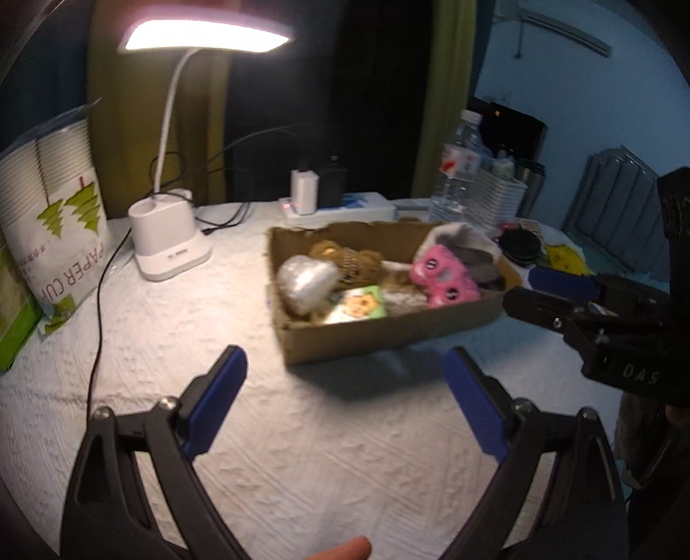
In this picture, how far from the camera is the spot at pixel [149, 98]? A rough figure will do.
0.27m
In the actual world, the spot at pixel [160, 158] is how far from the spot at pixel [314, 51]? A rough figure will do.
0.67m
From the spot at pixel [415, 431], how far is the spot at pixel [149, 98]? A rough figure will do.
0.57m
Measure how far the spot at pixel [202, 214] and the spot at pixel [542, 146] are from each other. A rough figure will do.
2.06m
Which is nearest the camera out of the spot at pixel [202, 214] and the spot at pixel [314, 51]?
the spot at pixel [202, 214]
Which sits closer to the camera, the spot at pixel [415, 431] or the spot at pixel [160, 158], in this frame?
the spot at pixel [415, 431]
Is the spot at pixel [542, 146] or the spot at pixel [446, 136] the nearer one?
the spot at pixel [446, 136]
